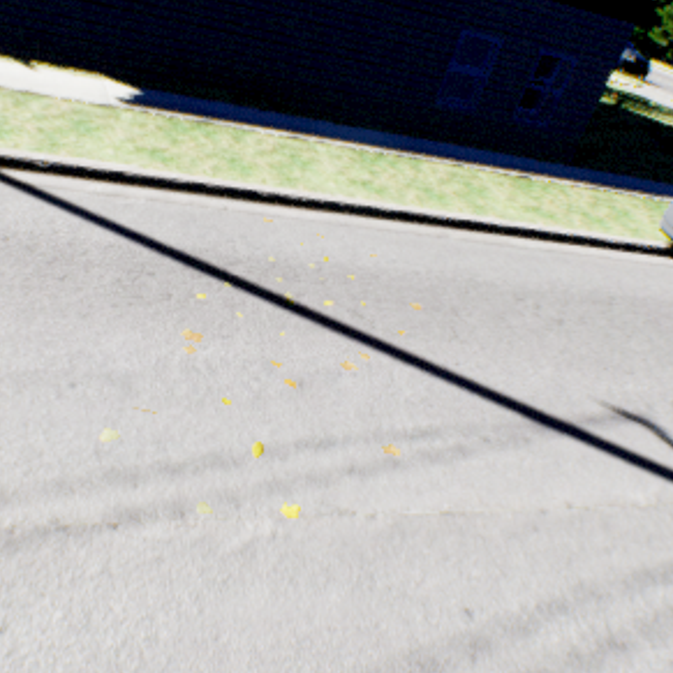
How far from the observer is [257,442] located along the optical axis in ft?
14.6

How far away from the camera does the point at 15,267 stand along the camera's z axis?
205 inches

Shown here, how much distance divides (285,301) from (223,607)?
3056 mm

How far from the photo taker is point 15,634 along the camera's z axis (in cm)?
299

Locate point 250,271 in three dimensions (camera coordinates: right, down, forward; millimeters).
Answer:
(-774, -580, 6398)

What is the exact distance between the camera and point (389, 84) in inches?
587

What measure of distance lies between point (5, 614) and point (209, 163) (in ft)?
19.3

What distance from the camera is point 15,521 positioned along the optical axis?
343cm

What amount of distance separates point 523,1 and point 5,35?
10.1m

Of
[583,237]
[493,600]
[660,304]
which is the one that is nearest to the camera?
[493,600]

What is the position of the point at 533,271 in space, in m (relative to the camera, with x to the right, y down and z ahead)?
(2.14, -0.77, 8.64)

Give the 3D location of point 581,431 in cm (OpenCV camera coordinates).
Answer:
(178, 67, 593)

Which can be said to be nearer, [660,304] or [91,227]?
[91,227]

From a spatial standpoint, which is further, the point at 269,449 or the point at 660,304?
the point at 660,304

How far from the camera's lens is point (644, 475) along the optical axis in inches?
224

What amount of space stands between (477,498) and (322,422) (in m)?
1.04

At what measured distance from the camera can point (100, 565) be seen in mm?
3412

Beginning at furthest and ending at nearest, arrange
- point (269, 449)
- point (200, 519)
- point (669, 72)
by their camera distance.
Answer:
point (669, 72) → point (269, 449) → point (200, 519)

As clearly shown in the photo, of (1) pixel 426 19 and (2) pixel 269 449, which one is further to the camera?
(1) pixel 426 19

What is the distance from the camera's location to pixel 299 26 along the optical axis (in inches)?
530

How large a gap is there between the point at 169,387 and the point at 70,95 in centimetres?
559

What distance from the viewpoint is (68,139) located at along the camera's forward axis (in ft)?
24.1

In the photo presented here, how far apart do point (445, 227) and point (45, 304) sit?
5.35 m
